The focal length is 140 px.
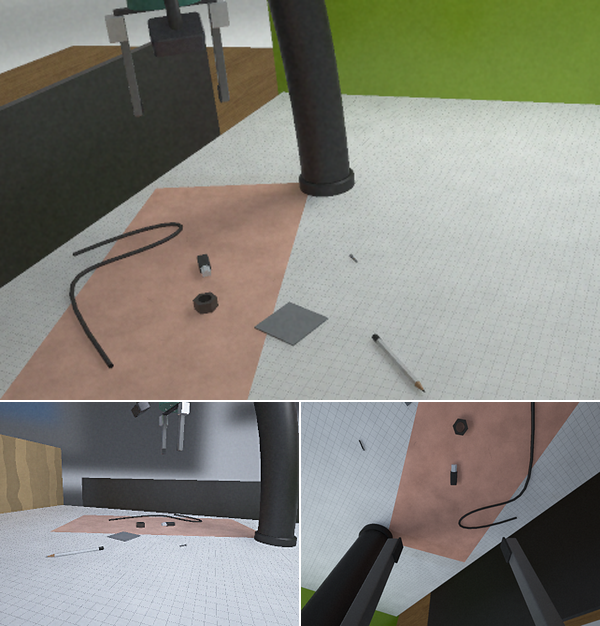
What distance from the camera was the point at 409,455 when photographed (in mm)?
302

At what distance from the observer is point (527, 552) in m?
0.573

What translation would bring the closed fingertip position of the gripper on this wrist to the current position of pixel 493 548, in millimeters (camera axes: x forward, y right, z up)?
(604, 224, -153)

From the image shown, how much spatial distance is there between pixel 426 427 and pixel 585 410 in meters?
0.301

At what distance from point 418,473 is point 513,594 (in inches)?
21.31

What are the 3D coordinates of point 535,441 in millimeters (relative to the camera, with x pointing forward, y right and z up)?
(291, 176, 149)

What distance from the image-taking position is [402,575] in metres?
0.531

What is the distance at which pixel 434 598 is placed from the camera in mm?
888

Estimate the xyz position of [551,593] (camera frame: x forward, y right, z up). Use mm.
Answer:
(439, 314, -249)

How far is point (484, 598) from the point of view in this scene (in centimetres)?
61.6

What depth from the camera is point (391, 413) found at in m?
0.263

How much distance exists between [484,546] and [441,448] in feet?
1.037

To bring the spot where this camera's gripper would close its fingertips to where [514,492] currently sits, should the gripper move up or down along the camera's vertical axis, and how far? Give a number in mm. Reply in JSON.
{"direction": "up", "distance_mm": 79}

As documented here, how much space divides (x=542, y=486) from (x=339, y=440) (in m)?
0.461

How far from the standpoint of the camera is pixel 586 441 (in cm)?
29.2

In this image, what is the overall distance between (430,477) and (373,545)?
0.220 m

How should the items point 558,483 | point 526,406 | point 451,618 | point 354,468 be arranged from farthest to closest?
point 451,618 > point 558,483 > point 354,468 > point 526,406

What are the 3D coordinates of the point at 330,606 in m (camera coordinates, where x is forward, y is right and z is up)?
(0.219, -0.185, -0.145)

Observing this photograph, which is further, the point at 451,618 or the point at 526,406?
the point at 451,618

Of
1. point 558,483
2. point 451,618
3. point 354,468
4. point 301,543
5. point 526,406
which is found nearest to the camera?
point 526,406

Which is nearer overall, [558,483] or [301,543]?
[558,483]

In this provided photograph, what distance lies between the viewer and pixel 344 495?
0.351m

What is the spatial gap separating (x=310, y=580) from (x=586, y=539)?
98.9 centimetres

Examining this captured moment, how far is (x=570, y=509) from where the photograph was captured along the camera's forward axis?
0.534m

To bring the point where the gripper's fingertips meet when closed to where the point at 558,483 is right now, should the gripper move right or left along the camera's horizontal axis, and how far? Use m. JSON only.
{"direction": "right", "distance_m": 0.260}

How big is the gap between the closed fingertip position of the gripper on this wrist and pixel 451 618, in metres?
0.747
